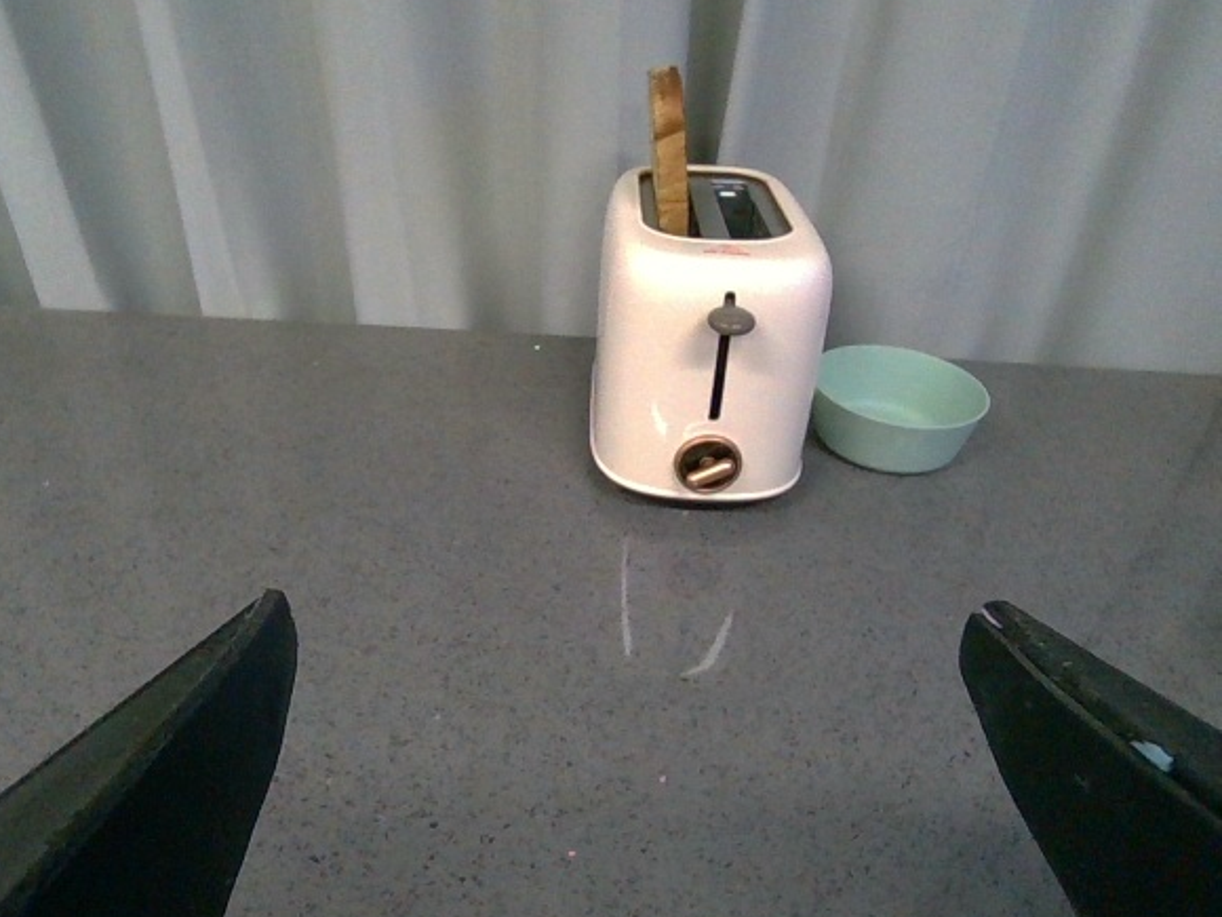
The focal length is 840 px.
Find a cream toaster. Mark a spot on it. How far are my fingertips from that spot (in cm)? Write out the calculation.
Where the fingertips would meet: at (620, 627), depth ≈ 10.2 cm
Cream toaster: at (713, 317), depth ≈ 43.0 cm
Forward = object depth − fingertip depth = 43.0 − 10.2 = 32.8 cm
Right of the fingertips ≈ 7.6 cm
Down from the fingertips ≈ -8.9 cm
Total distance = √(forward² + right² + down²) = √(32.8² + 7.6² + (-8.9)²) = 34.8 cm
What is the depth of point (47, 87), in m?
0.660
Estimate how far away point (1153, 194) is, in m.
0.648
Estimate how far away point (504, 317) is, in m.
0.756
